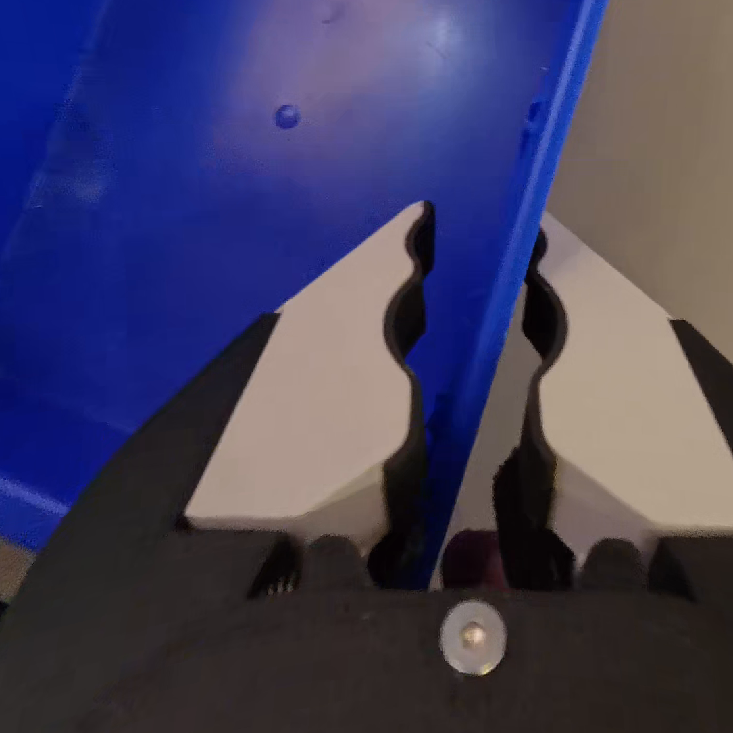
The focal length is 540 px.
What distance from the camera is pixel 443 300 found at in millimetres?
189

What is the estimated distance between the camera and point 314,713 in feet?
0.174

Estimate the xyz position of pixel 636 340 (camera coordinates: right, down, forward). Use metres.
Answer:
(0.045, -0.004, 0.083)

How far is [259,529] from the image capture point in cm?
7.1

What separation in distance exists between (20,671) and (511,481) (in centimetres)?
15.1

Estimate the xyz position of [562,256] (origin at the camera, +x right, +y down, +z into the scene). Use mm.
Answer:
(40, -22, 102)

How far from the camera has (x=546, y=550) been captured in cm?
18.4

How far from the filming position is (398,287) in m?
0.101

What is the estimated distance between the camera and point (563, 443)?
0.072 m

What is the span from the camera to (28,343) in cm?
23.6

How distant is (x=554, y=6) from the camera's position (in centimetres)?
16.7

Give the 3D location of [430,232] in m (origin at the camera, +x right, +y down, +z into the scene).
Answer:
(0.016, -0.032, 0.123)

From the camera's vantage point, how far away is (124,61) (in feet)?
0.711
